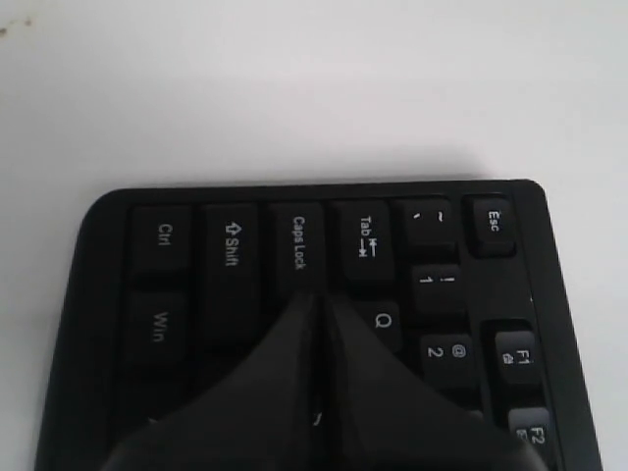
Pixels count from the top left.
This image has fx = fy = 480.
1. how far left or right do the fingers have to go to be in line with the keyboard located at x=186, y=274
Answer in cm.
My estimate is 3.6 centimeters left.
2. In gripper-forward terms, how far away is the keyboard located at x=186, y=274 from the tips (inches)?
Looks like 0.7 inches.
